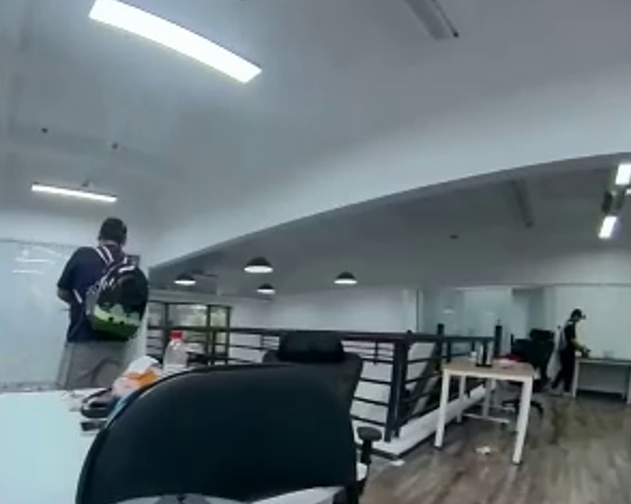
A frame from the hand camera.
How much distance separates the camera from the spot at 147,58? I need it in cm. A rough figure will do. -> 316 cm
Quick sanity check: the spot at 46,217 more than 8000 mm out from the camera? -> No
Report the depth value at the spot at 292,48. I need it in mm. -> 3228 mm
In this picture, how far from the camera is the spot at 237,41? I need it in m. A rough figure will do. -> 3.09 m
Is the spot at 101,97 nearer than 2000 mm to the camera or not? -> No
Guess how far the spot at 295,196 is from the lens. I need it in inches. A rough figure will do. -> 152 in
